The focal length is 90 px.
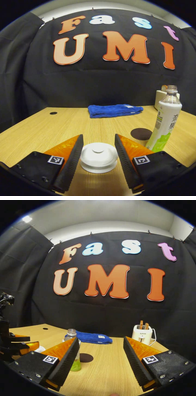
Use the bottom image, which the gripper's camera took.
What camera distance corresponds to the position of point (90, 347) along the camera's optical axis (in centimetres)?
47.0

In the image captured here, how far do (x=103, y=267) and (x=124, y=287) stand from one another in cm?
26.9

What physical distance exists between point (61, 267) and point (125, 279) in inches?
28.97

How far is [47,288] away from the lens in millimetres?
897

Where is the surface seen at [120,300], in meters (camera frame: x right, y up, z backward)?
(0.167, -0.024, -0.640)

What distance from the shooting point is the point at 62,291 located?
0.803 meters

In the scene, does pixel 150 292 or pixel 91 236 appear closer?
pixel 150 292

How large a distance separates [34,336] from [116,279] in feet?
2.612

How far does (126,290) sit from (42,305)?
912mm

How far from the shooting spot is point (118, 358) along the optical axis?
339mm

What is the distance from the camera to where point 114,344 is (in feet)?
1.737

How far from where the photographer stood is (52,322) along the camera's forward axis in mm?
804

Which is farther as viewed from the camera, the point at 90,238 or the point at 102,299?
the point at 90,238

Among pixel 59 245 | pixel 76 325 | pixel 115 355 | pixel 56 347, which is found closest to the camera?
pixel 56 347

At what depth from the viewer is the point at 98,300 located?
691 millimetres

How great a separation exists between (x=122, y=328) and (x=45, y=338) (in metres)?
0.590

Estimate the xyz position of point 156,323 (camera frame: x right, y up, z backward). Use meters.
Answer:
(0.450, -0.221, -0.536)

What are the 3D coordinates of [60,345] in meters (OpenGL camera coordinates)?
(-0.057, -0.081, -0.104)

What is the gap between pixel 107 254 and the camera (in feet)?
2.453

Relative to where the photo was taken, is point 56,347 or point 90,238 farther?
point 90,238

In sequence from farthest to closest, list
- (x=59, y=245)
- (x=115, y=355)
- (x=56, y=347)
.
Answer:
(x=59, y=245), (x=115, y=355), (x=56, y=347)

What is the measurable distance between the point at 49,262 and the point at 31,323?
3.261 feet

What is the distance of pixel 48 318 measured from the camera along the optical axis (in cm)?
82.3
